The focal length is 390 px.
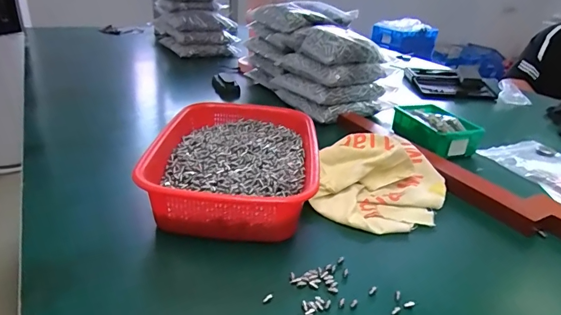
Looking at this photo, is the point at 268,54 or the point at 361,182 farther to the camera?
the point at 268,54

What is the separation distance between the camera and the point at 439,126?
651 millimetres

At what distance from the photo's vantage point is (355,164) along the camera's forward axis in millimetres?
539

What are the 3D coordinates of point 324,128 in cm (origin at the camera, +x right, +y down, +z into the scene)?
(8.9, -5.9, 79.2)

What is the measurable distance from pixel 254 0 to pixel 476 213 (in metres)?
0.864

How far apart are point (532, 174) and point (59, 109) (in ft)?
3.058

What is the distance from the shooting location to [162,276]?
1.337 feet

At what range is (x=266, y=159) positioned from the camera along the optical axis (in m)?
0.517

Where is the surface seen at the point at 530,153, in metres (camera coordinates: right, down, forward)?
(0.469, -0.008, 0.722)

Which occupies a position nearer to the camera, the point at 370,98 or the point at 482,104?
the point at 370,98

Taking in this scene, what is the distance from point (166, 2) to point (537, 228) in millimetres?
1219

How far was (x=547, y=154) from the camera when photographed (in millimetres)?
718

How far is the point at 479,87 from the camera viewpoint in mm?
1059

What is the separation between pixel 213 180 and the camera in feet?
1.505

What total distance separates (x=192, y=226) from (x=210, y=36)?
0.920 meters

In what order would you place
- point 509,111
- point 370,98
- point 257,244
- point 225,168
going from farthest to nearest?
point 509,111, point 370,98, point 225,168, point 257,244

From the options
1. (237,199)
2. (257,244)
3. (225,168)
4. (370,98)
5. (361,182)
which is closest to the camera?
(237,199)

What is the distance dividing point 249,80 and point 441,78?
0.565 meters

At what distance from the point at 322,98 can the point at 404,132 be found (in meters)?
0.173

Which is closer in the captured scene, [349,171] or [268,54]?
[349,171]

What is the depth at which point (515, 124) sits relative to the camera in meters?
0.959

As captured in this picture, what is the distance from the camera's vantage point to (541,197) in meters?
0.532

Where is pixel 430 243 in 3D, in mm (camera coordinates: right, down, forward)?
(178, 103, 458)
